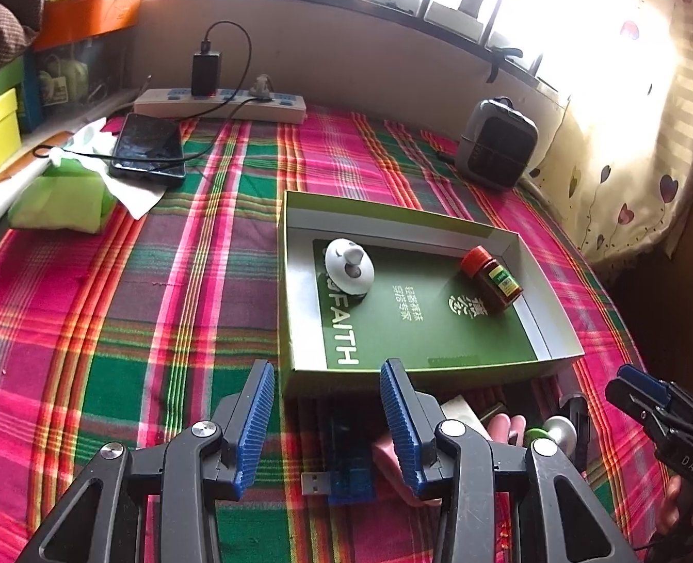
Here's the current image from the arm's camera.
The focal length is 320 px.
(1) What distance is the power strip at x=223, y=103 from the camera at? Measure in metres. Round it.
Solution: 0.36 m
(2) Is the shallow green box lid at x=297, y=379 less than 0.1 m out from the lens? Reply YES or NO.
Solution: NO
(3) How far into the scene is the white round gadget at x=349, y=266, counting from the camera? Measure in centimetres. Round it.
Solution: 21 cm
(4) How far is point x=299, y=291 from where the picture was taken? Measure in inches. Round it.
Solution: 8 in
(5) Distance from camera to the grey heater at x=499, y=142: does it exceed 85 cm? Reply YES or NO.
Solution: NO
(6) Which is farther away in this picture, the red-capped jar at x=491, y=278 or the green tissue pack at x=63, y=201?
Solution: the red-capped jar
